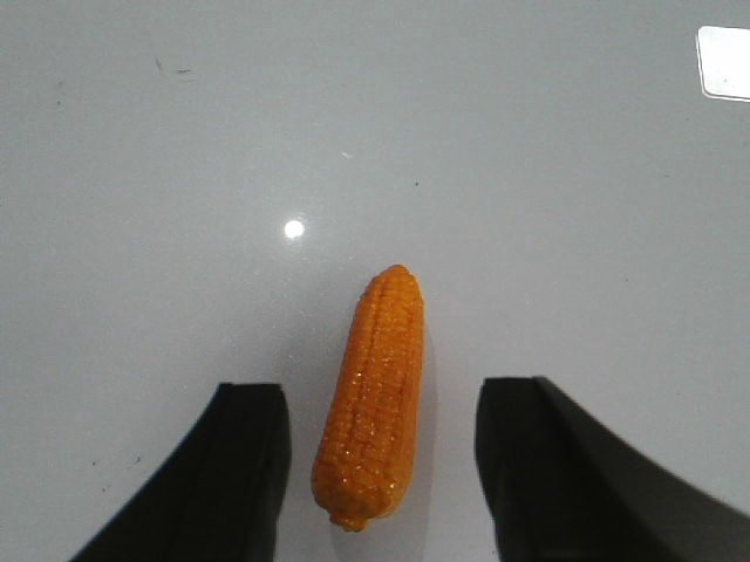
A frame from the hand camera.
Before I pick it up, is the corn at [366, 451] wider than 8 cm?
no
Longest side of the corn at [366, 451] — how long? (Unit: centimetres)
13.0 cm
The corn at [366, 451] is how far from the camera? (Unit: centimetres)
25.2 cm
